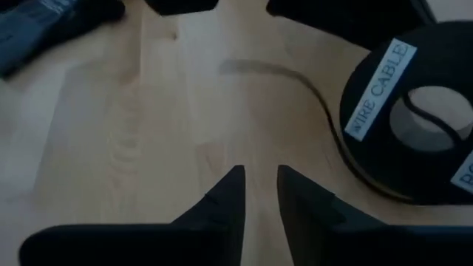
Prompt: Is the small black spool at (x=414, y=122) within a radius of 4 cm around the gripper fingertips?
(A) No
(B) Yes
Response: A

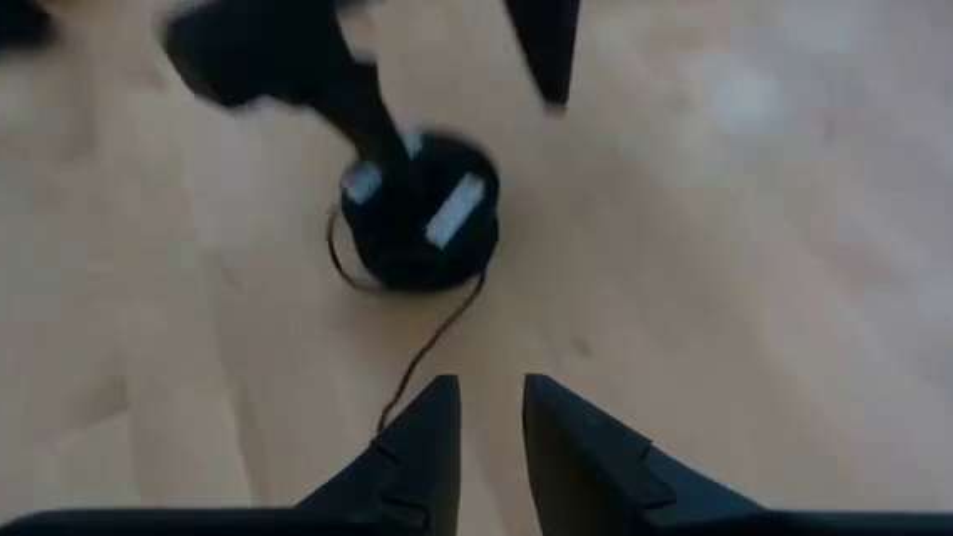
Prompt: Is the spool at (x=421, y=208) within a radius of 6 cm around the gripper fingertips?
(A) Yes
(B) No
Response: B

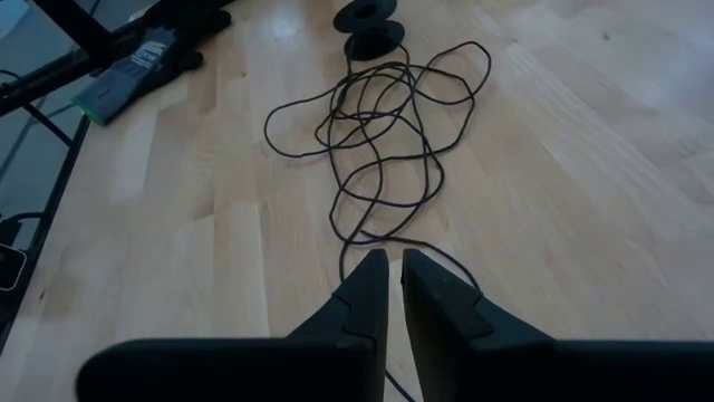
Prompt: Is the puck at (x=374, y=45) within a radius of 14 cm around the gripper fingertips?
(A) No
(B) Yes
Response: A

